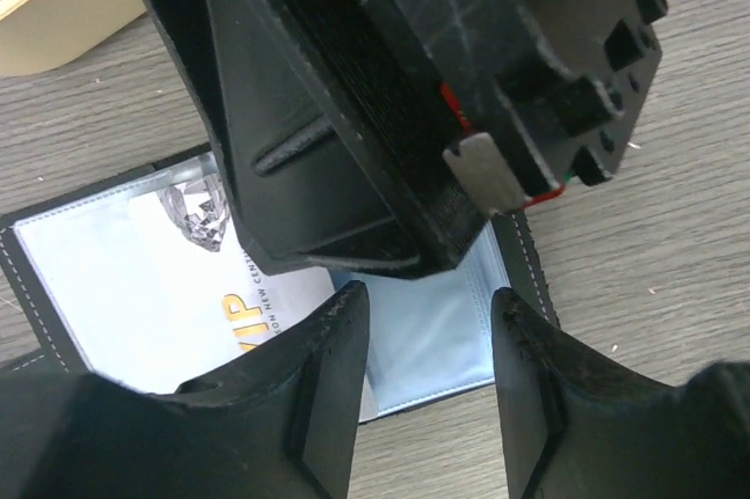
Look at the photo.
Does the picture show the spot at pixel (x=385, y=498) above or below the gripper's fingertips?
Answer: Below
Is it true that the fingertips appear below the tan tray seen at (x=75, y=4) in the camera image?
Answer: Yes
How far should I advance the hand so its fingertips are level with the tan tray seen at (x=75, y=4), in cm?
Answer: 3.2 centimeters
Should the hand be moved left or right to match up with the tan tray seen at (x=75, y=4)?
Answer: Left
